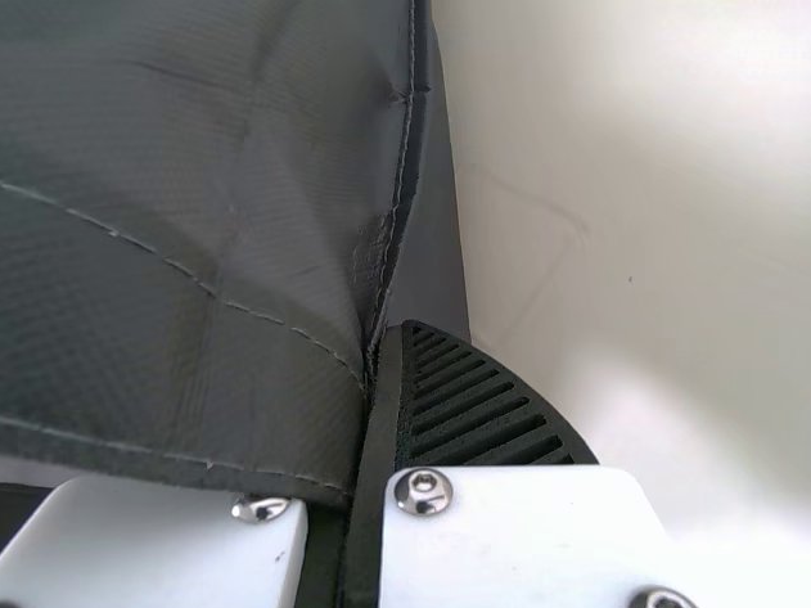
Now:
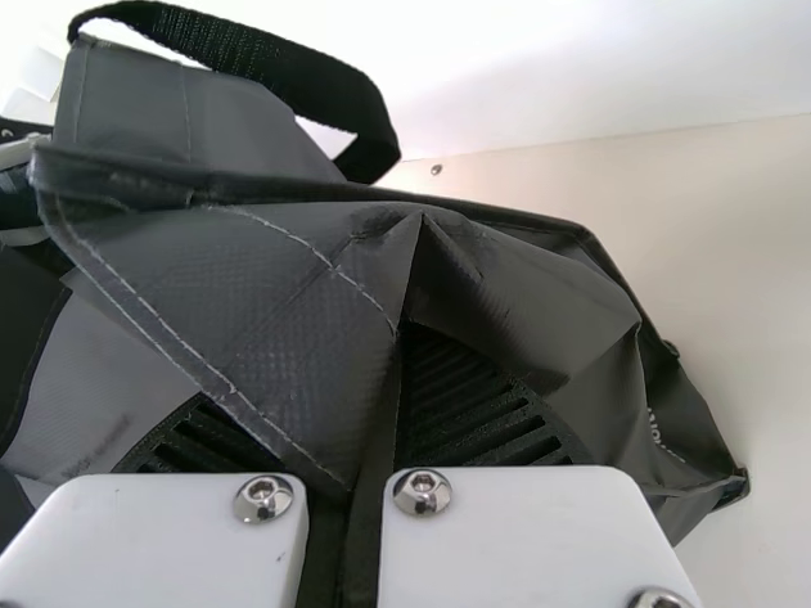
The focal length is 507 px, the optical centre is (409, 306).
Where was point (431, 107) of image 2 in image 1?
out of view
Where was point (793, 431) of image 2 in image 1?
out of view
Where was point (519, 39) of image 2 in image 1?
out of view
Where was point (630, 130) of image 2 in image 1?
out of view
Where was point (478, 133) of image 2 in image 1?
out of view
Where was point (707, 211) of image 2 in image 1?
out of view
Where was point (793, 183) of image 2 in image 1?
out of view
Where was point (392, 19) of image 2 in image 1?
out of view
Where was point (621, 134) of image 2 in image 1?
out of view
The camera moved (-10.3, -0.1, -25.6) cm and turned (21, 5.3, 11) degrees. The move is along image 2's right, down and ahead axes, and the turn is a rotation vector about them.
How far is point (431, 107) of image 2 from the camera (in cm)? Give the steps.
Match in image 1: out of view, so can't triangulate
Depth by eye ~ 53.9 cm
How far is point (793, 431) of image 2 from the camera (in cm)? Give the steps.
Match in image 1: out of view, so can't triangulate
Depth by eye ~ 30.7 cm
